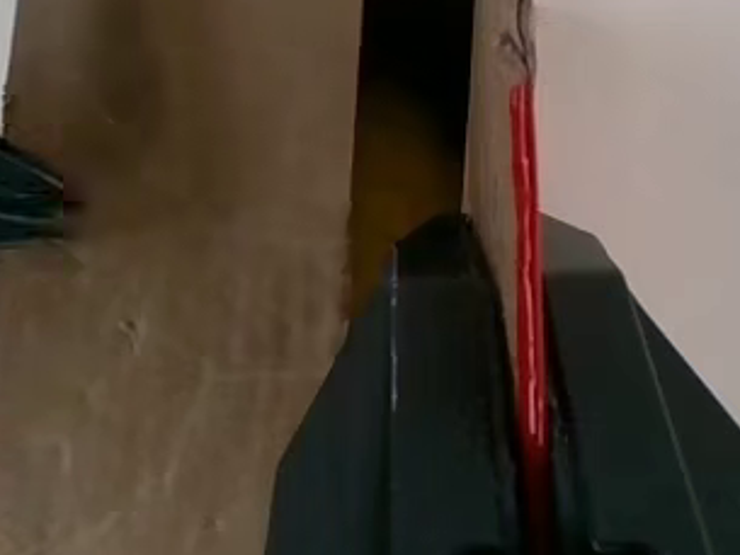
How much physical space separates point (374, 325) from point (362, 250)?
0.131 ft

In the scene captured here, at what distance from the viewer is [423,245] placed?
0.080m

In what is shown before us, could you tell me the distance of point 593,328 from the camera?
6.7 cm

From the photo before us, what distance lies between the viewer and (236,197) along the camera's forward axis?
122 mm

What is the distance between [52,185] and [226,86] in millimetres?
28

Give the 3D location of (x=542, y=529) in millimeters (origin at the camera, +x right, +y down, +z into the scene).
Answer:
(11, 16, 63)

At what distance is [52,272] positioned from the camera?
13.2cm

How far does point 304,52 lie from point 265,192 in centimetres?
1.9

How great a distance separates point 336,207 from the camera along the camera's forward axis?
0.116 metres

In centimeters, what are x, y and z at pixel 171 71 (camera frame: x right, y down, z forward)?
(-2.7, -2.8, 12.8)

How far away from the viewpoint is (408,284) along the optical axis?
0.072m

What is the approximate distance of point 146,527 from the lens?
0.120 metres

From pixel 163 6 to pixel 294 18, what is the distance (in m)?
0.020

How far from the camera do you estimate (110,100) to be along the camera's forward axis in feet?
0.432

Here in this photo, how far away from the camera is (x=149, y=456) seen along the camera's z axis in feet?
0.399

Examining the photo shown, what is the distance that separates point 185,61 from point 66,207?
0.026 meters

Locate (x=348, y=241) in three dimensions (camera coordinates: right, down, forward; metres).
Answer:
(-0.002, -0.004, 0.114)
